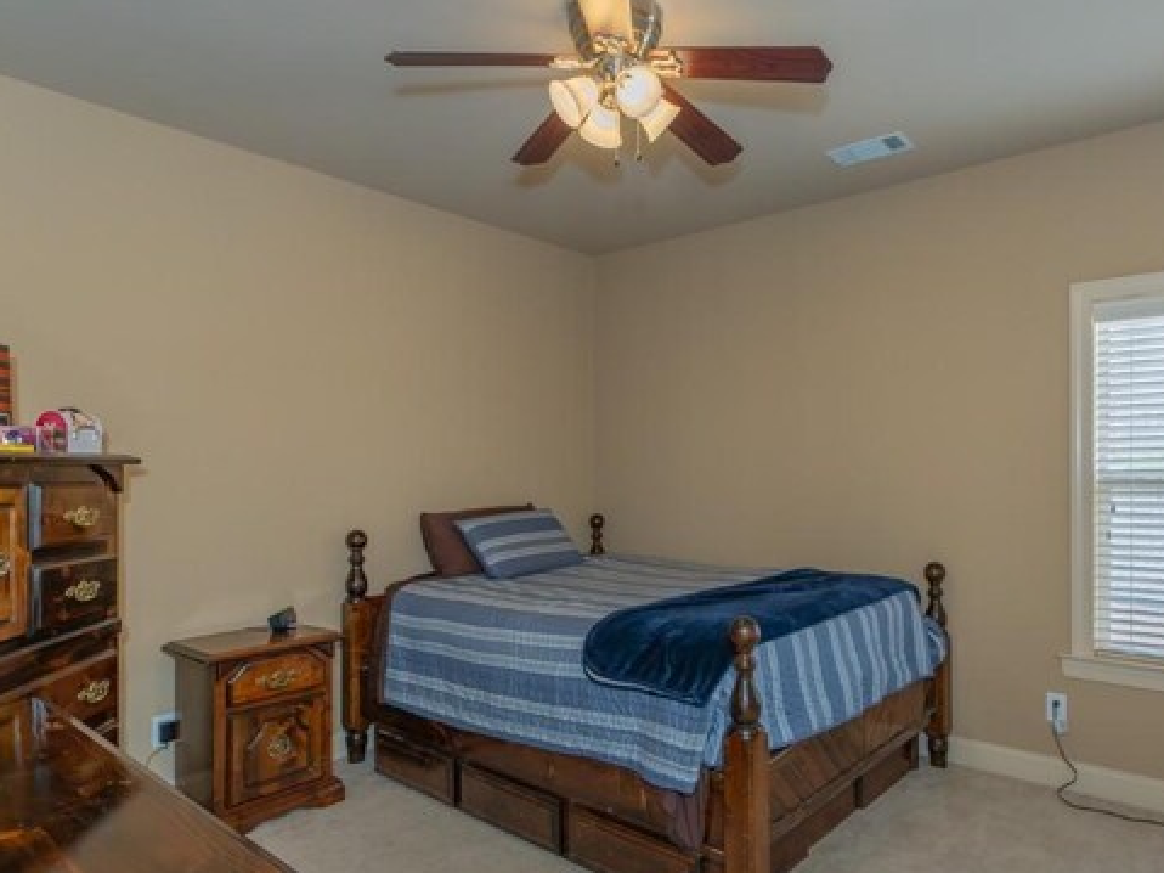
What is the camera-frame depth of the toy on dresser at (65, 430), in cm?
230.5
